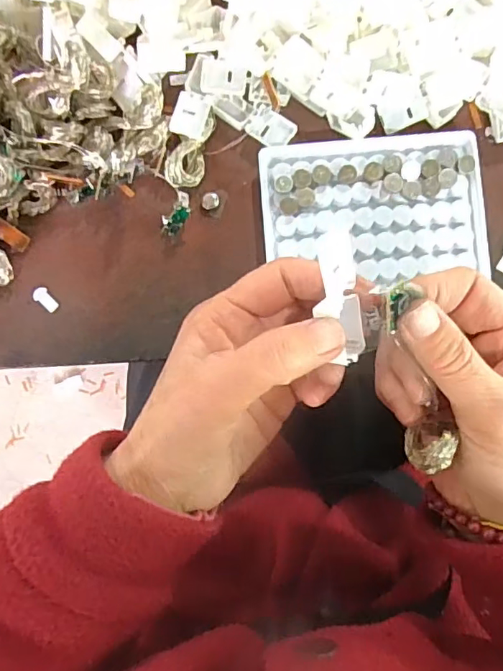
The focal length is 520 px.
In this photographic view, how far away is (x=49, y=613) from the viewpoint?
0.215m

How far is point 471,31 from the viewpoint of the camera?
0.304 meters

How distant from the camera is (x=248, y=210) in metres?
0.328

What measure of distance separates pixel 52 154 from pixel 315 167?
0.160 m

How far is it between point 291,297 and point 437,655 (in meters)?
0.181

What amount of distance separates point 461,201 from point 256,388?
0.197 metres

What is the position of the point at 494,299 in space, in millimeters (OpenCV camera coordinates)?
(102, -15, 219)

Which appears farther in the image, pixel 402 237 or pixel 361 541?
pixel 361 541

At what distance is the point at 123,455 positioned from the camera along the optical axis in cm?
22.7

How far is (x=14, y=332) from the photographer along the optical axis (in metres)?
0.326

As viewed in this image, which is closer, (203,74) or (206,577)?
(203,74)

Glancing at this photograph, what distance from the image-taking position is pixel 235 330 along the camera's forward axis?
0.749 feet

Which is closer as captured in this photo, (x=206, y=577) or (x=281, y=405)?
(x=281, y=405)

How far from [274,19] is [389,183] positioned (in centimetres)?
12.3

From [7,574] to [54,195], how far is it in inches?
8.63

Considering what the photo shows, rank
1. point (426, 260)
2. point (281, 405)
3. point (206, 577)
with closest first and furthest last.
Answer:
point (281, 405) < point (426, 260) < point (206, 577)

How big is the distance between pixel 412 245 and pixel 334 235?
4.7cm

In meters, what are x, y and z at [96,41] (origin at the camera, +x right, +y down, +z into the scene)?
(-0.090, -0.170, 0.301)

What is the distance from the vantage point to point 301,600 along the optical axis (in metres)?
0.345

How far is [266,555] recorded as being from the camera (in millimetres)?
357

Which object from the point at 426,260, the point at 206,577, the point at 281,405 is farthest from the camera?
the point at 206,577

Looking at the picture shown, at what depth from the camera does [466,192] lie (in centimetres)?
31.3

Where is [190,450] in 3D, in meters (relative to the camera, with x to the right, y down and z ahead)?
(-0.024, 0.046, 0.207)
